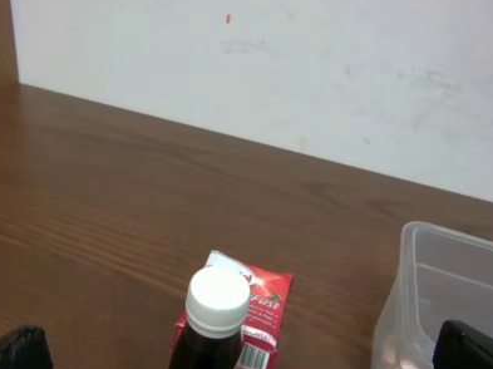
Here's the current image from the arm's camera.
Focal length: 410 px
Would a ruler show the white cap seen at [217, 304] as wider than 0.05 metres? Return JSON.
=> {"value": false}
